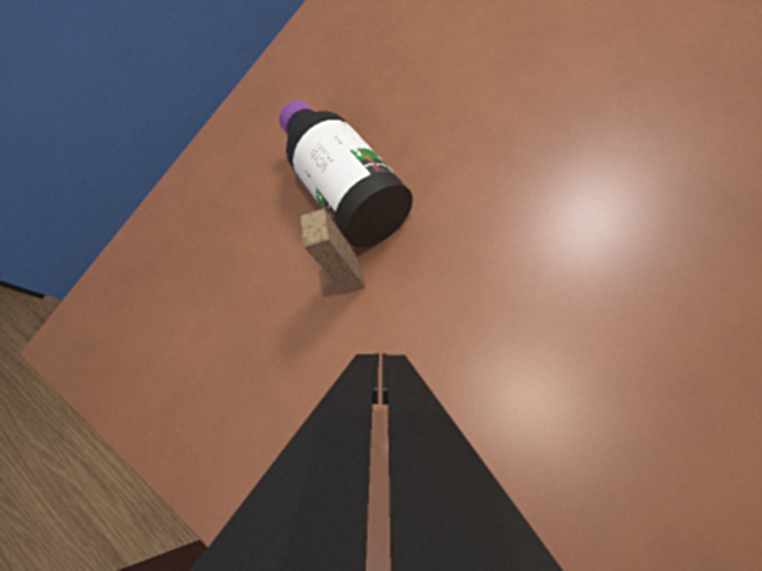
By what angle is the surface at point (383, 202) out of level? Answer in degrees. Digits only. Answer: 90
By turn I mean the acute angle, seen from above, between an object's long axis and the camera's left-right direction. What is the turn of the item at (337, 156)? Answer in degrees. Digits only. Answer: 56
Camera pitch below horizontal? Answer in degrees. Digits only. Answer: 65
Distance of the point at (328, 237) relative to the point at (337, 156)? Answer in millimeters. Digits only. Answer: 77
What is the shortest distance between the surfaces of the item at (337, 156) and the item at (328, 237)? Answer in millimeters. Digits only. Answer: 4
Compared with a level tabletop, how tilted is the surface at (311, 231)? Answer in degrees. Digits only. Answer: 0
